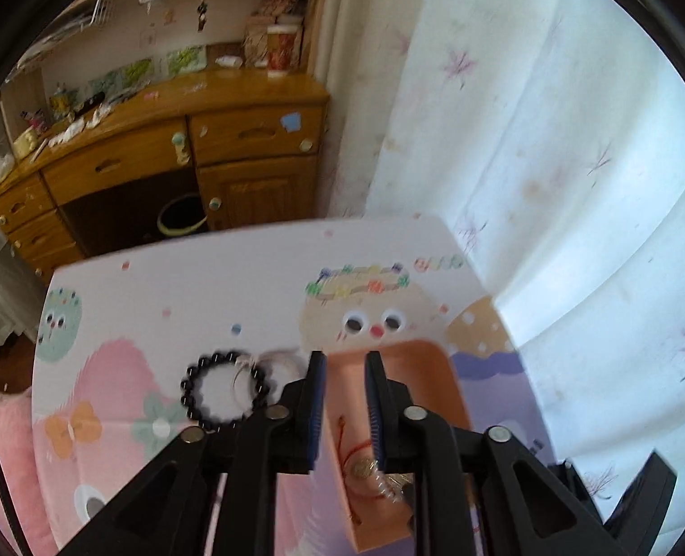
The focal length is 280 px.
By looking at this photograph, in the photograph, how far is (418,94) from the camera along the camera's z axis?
31.0 cm

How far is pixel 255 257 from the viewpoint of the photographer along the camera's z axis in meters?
0.338

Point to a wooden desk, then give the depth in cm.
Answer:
(172, 134), 50.9 cm

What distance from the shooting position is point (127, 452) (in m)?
0.173

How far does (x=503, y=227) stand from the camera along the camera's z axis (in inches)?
12.25

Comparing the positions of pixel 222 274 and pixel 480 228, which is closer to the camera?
pixel 222 274

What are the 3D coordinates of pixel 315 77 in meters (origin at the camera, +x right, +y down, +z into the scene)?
(-0.077, -0.600, 0.667)

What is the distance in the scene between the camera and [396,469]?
0.063 metres

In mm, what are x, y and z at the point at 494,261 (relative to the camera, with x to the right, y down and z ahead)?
(211, -25, 345)

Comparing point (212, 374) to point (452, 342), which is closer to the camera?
point (212, 374)

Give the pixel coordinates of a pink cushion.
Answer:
(5, 458)

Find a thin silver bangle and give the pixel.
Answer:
[275, 368]

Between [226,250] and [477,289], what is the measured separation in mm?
348

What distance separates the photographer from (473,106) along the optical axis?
31.1 centimetres

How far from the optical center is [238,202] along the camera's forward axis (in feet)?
2.467

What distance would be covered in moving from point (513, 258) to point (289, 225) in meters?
0.306

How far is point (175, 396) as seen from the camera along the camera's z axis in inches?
8.77

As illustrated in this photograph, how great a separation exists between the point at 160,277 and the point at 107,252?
0.837 metres

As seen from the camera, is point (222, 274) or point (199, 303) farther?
point (222, 274)

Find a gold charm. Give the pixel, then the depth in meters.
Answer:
(363, 467), 0.211 meters

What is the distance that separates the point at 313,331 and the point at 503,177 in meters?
0.297

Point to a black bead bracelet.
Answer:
(223, 390)

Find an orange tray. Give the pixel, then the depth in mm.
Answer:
[446, 381], 243 mm
